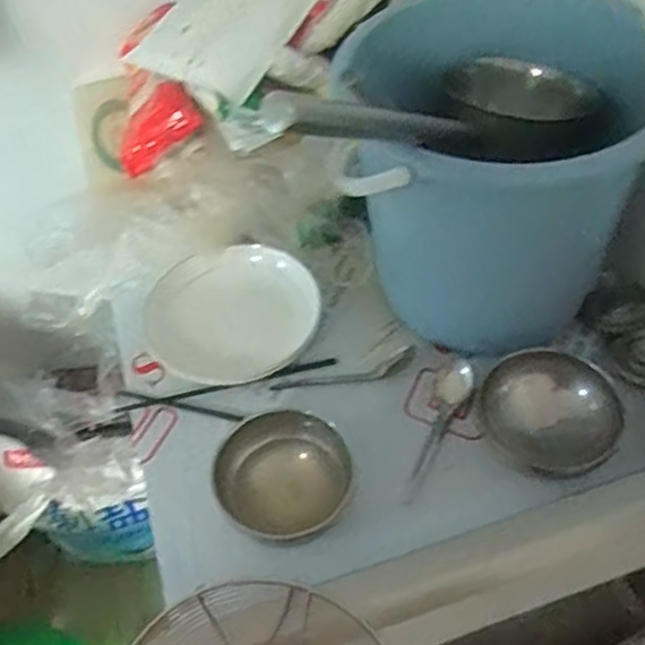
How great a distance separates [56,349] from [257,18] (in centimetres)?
84.3

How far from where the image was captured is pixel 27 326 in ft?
4.63

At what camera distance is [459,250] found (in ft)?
2.47

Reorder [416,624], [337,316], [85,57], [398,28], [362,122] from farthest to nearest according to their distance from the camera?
[85,57], [337,316], [398,28], [416,624], [362,122]

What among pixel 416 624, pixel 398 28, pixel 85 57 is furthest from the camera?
pixel 85 57

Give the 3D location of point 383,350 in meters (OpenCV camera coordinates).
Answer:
(0.071, 0.032, 0.873)

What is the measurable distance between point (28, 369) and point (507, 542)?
3.505ft

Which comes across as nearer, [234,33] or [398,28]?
[398,28]

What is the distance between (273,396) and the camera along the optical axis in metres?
0.83

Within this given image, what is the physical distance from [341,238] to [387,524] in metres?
0.38

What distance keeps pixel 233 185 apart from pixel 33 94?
56.3cm

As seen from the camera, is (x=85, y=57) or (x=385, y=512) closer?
(x=385, y=512)

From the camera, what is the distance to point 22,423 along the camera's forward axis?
4.168 feet

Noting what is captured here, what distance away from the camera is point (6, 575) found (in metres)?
1.49

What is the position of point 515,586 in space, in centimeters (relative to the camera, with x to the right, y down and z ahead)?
(17.1, 23.4, 66.7)

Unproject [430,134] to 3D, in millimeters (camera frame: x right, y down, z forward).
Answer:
(90, -157, 612)

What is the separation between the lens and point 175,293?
921mm

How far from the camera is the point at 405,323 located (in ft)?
2.89

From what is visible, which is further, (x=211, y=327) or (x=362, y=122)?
(x=211, y=327)

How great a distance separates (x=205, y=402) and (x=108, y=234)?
9.63 inches

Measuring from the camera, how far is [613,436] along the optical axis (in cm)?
70.8

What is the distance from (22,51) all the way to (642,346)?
3.276 feet

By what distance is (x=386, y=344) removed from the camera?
87.6 centimetres
